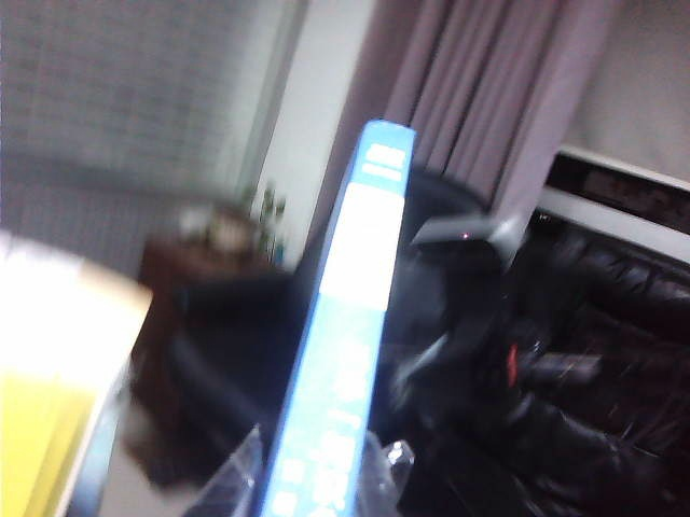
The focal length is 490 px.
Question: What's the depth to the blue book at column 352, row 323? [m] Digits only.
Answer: 0.10

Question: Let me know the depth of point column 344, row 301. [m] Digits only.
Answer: 0.10

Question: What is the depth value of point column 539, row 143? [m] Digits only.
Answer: 1.47

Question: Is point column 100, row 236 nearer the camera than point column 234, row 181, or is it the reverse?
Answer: point column 100, row 236

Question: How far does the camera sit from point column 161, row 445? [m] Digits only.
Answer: 1.67

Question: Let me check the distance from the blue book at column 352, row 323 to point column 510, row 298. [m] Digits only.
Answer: 0.31

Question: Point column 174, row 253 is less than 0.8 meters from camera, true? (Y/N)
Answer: N

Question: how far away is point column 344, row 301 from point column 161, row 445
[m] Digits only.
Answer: 1.81

